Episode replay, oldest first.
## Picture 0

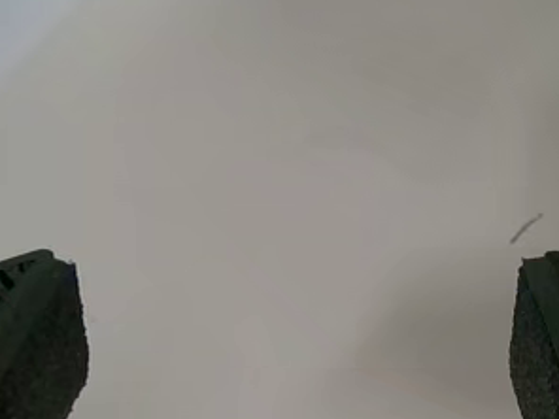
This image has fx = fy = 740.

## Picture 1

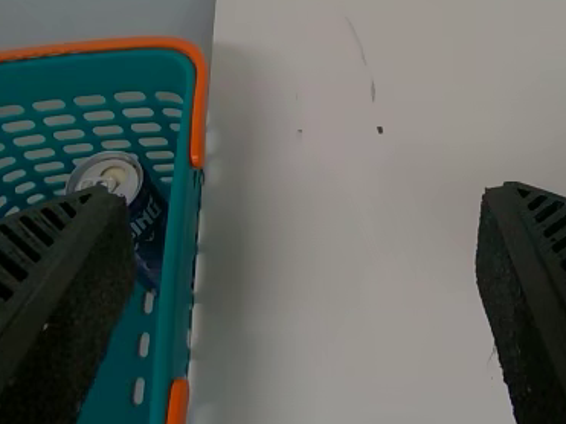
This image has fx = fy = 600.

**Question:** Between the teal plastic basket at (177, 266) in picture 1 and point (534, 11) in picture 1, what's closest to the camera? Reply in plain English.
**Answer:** The nearer one is the teal plastic basket at (177, 266) in picture 1.

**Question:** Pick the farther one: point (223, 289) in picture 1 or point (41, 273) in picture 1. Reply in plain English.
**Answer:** The more distant is point (223, 289) in picture 1.

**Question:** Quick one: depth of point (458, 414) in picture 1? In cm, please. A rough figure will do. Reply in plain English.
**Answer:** 33 cm, roughly.

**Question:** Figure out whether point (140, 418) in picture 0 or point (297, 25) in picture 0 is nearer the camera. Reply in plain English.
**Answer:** Closer: point (140, 418) in picture 0

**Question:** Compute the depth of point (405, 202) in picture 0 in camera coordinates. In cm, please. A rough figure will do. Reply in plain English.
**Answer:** That's 39 cm.

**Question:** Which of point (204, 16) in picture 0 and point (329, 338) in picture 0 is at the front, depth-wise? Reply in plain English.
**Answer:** That's point (329, 338) in picture 0.

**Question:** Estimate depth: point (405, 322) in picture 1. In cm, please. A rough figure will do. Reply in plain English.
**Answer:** Around 36 cm.

